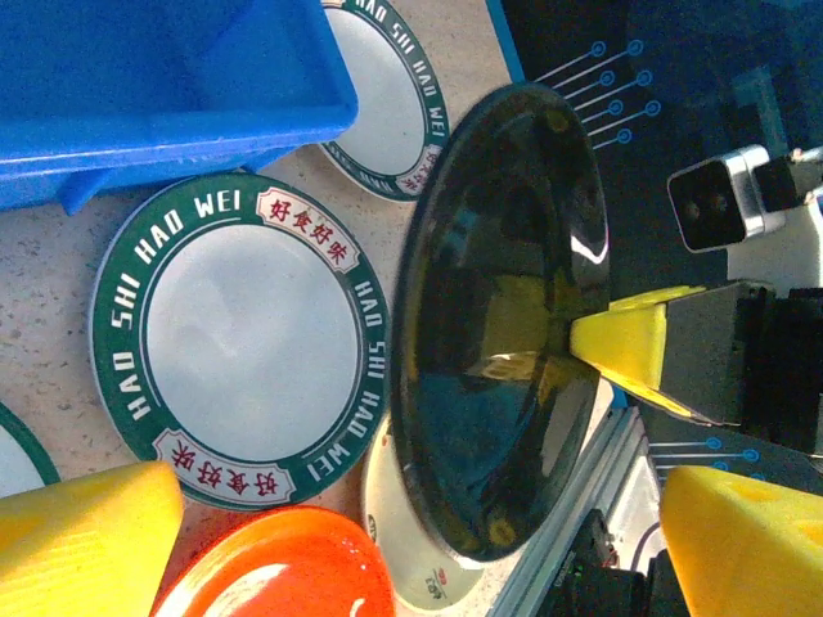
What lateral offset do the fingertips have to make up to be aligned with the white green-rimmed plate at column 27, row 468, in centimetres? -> Left 14.3 cm
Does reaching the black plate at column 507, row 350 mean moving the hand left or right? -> Right
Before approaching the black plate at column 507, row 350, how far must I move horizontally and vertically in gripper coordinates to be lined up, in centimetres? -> Right 3.1 cm / down 2.1 cm
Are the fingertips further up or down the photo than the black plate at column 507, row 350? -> Down
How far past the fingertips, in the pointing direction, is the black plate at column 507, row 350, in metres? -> 0.085 m
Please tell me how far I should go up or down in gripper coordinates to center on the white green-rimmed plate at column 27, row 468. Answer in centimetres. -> Down 6.2 cm
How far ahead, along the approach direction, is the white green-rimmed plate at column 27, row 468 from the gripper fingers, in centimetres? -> 6.5 cm
